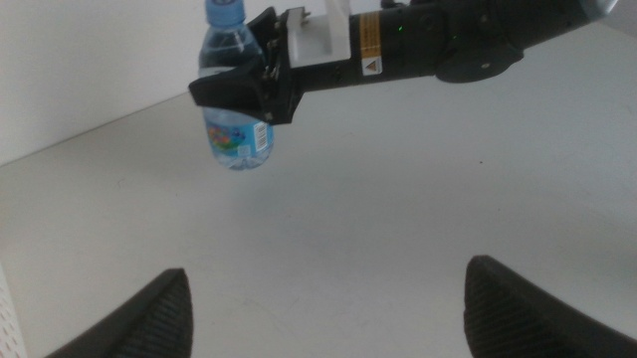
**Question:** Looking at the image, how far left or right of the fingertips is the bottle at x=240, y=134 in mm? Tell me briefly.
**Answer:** 72mm left, roughly.

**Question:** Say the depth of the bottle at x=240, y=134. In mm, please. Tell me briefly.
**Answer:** Roughly 394mm from the viewpoint.

